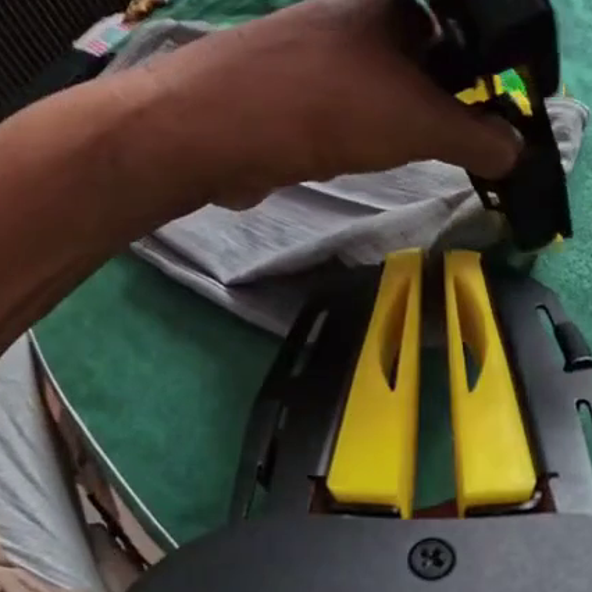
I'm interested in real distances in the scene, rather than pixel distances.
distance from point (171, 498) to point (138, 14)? Looks like 151.4 centimeters.
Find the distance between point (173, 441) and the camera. That's 39.9 centimeters.
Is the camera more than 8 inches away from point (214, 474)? yes
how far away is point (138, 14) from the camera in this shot That's 121.0 centimeters.
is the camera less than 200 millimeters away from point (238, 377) no
